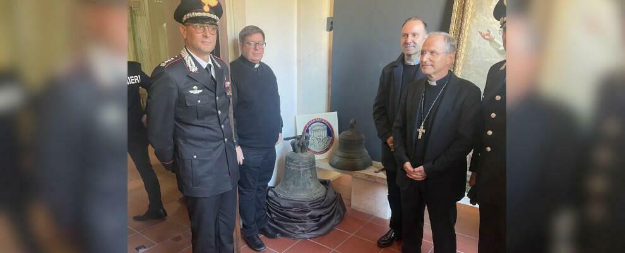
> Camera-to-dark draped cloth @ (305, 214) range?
approx. 3.23 metres
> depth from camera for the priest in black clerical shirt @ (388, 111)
approx. 2.95 metres
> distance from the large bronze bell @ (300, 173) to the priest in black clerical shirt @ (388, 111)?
approx. 0.92 metres
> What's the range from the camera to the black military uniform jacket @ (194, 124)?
approx. 2.14 metres
